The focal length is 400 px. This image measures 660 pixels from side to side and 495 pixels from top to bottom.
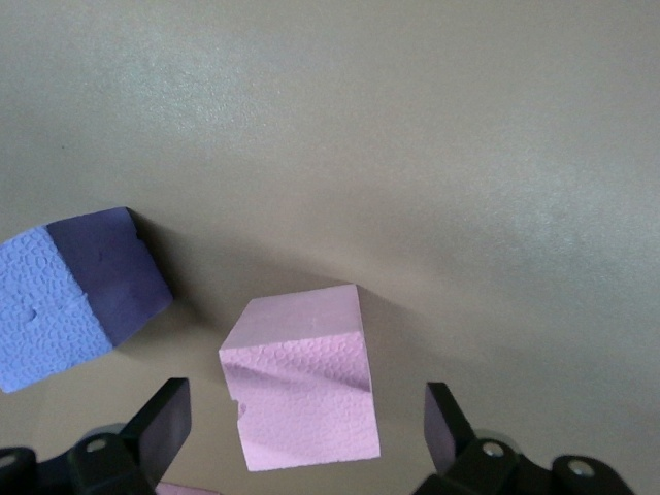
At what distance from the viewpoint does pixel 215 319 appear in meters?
0.228

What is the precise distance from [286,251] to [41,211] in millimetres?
137

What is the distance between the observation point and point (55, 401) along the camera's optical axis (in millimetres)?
245

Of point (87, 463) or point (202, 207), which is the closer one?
point (87, 463)

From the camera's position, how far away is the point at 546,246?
0.210 metres

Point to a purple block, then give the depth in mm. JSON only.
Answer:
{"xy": [73, 304], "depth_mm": 164}

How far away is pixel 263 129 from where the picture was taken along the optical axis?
20.4 centimetres

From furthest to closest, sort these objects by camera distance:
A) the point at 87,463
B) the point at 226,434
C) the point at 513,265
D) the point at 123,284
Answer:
the point at 226,434 → the point at 513,265 → the point at 123,284 → the point at 87,463

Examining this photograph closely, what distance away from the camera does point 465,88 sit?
0.195 metres

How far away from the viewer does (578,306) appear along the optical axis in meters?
0.217

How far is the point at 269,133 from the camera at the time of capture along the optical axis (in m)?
0.204

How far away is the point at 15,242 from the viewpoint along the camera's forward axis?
16.0 centimetres

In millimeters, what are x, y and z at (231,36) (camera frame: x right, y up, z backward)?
(-50, 106, -195)

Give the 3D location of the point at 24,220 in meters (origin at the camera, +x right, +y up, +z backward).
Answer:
(-0.172, 0.018, -0.220)

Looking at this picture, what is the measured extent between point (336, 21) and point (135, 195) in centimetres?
13.7

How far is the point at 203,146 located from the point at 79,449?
15.2 centimetres

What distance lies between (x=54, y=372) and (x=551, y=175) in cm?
25.1

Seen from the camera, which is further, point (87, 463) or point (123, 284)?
point (123, 284)

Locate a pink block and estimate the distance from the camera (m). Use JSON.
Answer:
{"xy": [304, 382], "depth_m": 0.165}
